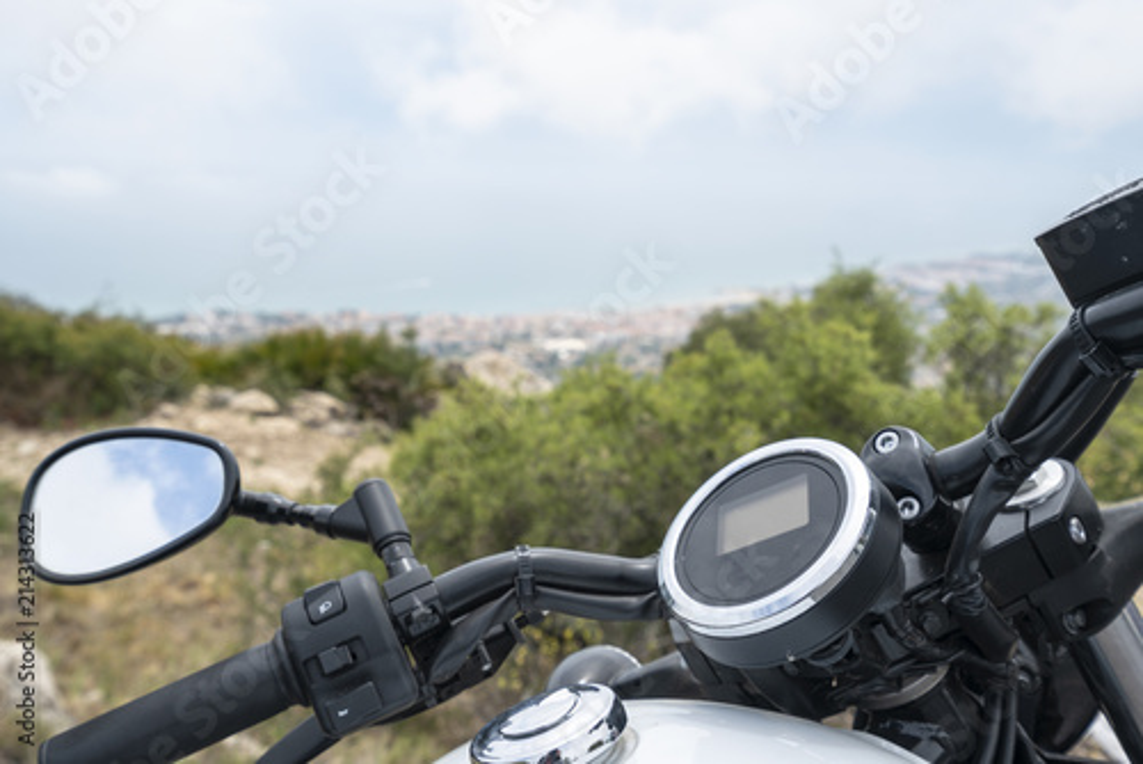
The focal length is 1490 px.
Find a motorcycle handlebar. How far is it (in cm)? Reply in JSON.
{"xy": [547, 575], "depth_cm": 80.2}
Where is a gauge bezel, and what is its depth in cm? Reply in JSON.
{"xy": [803, 579], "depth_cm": 70.3}
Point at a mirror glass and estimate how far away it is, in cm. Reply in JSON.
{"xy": [122, 502], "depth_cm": 93.5}
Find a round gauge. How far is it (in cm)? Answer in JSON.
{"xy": [780, 552], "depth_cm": 72.8}
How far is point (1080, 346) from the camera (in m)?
0.685
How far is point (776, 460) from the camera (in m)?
0.776
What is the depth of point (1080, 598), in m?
0.788
